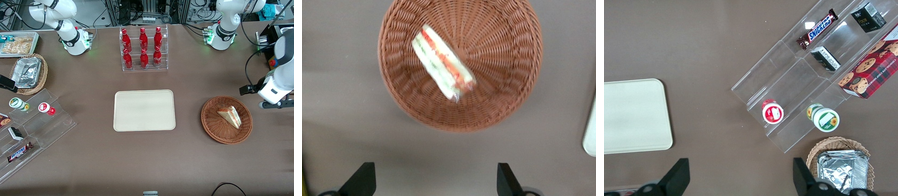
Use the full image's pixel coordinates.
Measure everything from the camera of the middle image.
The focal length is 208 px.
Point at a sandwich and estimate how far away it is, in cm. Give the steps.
Pixel: (443, 63)
Endpoints: (428, 73), (453, 53)
Apparent span = sqrt((453 - 428)^2 + (73 - 53)^2) = 32 px
Real span ≈ 5.2 cm
Distance = focal length * real span / apparent span = 208 * 5.2 / 32 = 33.8 cm
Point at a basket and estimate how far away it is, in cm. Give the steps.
Pixel: (515, 16)
Endpoints: (378, 50), (542, 50)
Apparent span = 542 - 378 = 164 px
Real span ≈ 28.7 cm
Distance = focal length * real span / apparent span = 208 * 28.7 / 164 = 36.4 cm
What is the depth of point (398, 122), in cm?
47.3
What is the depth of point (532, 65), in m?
0.369
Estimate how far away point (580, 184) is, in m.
0.521
